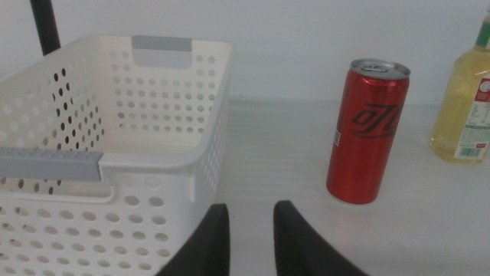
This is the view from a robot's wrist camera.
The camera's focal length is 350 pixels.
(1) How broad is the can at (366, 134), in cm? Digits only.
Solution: 5.5
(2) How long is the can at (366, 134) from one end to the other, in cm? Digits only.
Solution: 14.9
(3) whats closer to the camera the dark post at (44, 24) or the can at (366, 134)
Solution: can
